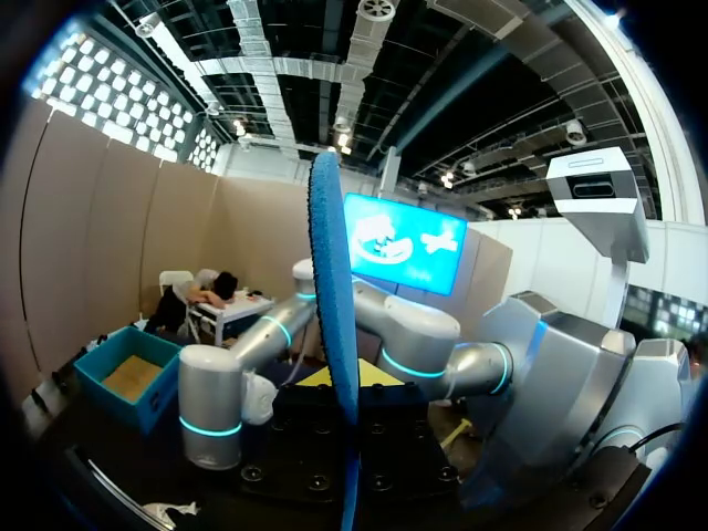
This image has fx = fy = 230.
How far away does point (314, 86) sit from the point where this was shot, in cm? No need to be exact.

396 cm from the camera.

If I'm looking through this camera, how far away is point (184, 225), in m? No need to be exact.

That's 2.09 m.

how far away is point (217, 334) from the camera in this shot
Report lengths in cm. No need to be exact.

Looks like 145 cm.

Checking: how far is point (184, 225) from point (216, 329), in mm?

~1451 mm

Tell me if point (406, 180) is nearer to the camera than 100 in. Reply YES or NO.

NO

